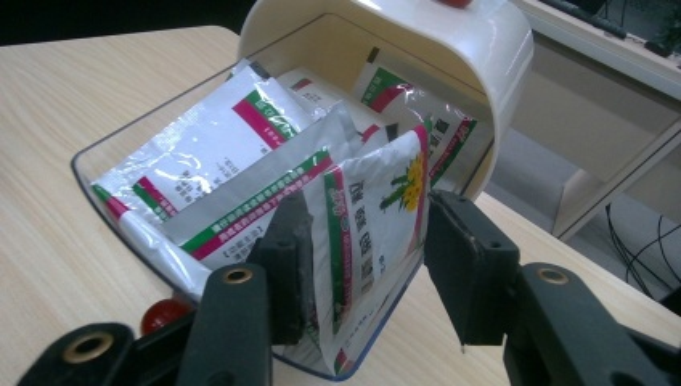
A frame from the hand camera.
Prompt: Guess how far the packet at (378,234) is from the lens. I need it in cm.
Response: around 9.3 cm

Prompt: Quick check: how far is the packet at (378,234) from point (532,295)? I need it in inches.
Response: around 1.6 in

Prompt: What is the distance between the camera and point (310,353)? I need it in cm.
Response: around 10.6 cm

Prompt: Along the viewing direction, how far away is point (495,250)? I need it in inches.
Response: around 2.8 in

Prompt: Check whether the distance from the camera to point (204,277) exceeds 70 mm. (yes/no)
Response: yes

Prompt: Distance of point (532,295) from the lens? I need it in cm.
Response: around 6.3 cm

